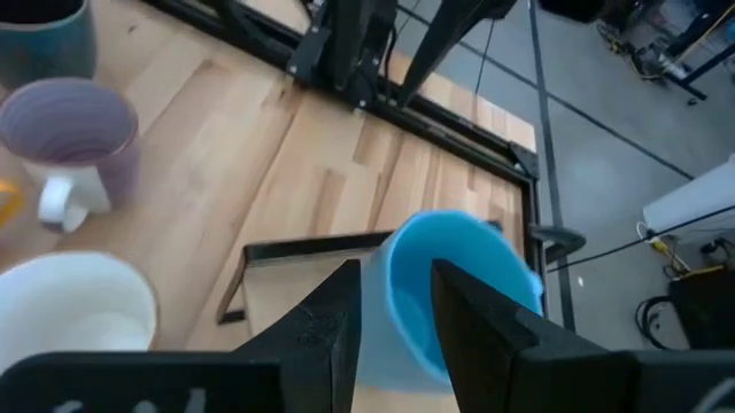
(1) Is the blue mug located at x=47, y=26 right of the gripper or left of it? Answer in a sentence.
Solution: Relative to my fingers, the blue mug located at x=47, y=26 is on my left.
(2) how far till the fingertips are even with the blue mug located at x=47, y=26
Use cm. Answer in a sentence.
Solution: Depth-wise, along the approach, the blue mug located at x=47, y=26 lies in front of the fingers by 24.0 cm.
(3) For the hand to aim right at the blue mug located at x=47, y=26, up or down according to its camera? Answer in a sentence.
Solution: To aim directly at the blue mug located at x=47, y=26, the end effector must shift, in its own camera frame, up.
